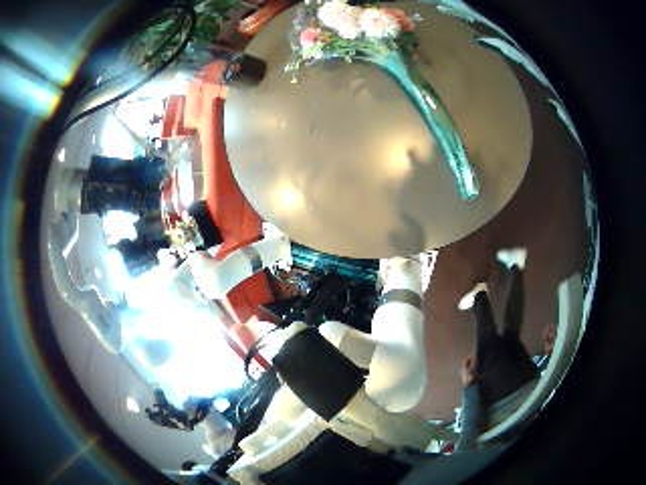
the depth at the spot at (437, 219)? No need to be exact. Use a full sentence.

The spot at (437, 219) is at a depth of 9 in.

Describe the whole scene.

A fisheye view shows an indoor space with a smooth tabletop holding flowers in a teal glass vase. White and black robotic equipment and orange-red parts are below and to the left, near a very bright glare. A person in dark trousers and white shoes is at the lower right on a brownish floor.

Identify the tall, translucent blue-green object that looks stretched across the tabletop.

It is a glass vase.

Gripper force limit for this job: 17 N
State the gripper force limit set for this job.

17 N

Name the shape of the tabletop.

Round.

